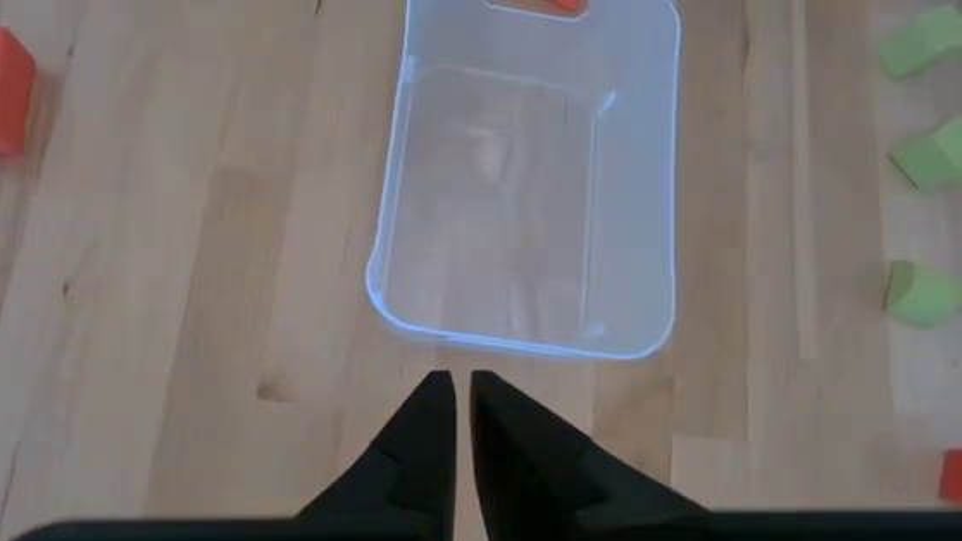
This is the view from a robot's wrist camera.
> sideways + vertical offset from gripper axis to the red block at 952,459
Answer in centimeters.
Move 31.6 cm right and 14.4 cm down.
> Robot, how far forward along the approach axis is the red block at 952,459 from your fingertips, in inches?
7.4 in or so.
